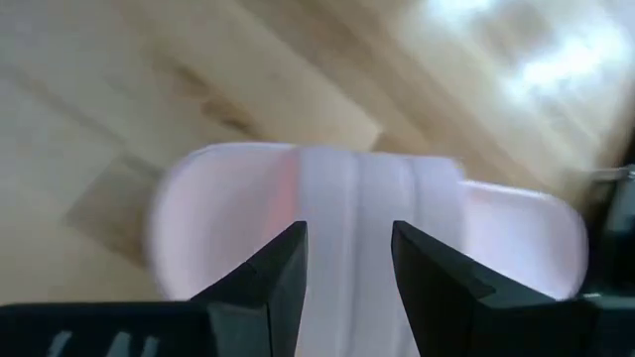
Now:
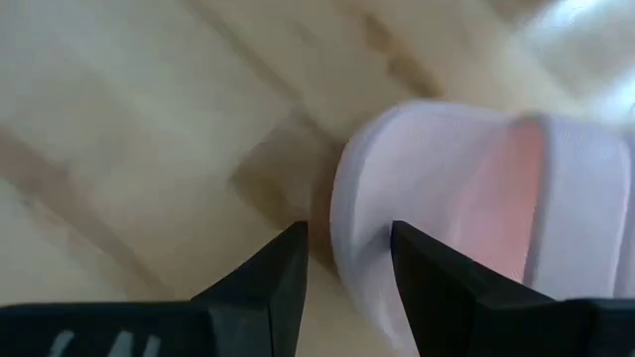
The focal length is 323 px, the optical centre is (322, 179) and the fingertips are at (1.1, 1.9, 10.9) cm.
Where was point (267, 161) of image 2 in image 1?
[102, 200]
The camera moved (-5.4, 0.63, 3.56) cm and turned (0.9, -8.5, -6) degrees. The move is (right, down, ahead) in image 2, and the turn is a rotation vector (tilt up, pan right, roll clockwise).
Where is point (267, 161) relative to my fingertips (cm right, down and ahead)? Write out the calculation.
Match in image 1: (102, 200)
Lens distortion: small
Without the rotation = (102, 200) rotated by (-0.9, 8.5, 6) degrees = (165, 184)
Parallax in x = 165 − 267 = -102 px
Pixels from centre = 165 − 322 = -157 px
Depth = (focal length × move right − pixels from centre × move ahead) ÷ parallax = (323 × (-5.4) − (-157) × 3.56) ÷ (-102) = (-1744.2 − (-558.92)) ÷ (-102) = -1185.28 ÷ (-102) = 11.6 cm
Right of the camera = (x − centre x) × depth ÷ focal length = (267 − 322) × 11.6 ÷ 323 = -2.0 cm
Down from the camera = (y − centre y) × depth ÷ focal length = (161 − 179) × 11.6 ÷ 323 = -0.6 cm
From the fingertips = (right, down, depth) − fingertips = (-2.0, -0.6, 11.6) − (1.1, 1.9, 10.9) = (-3.1, -2.5, 0.7) cm
Would the fingertips close on that exact spot? no
